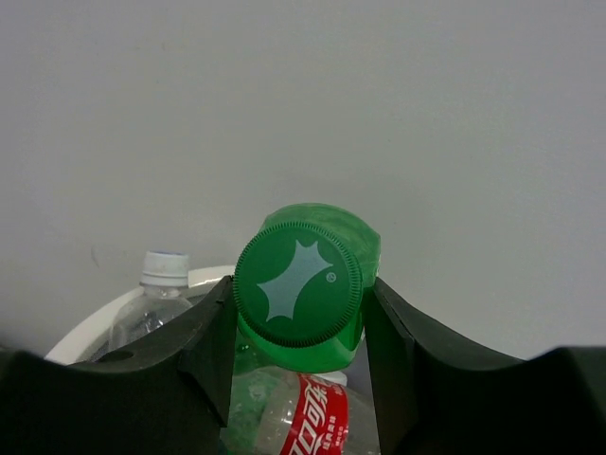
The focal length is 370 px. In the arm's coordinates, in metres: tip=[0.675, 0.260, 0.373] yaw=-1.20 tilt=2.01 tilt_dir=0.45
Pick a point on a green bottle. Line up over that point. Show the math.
Green bottle: pixel (306, 272)
Where the gripper would land: (274, 445)
Gap right in the image ≈ -0.001 m
Gap up in the image ≈ -0.018 m (as if seen from straight overhead; perspective puts the point's pixel above the landing spot)
Image right, in the arm's axes = (cos(yaw), sin(yaw)) = (cos(-1.20), sin(-1.20)) = (0.362, -0.932)
Image up, in the arm's axes = (-sin(yaw), cos(yaw)) = (0.932, 0.362)
Move = gap right × image right + gap up × image up = -0.001 × (0.362, -0.932) + (-0.018) × (0.932, 0.362) = (-0.017, -0.006) m
Target = tip + move = (0.675, 0.260) + (-0.017, -0.006) = (0.658, 0.254) m
Length of the move = √((-0.017)² + (-0.006)²) = 0.018 m
Lined up before the move (within 0.02 m)? 0.018 < 0.02, so yes
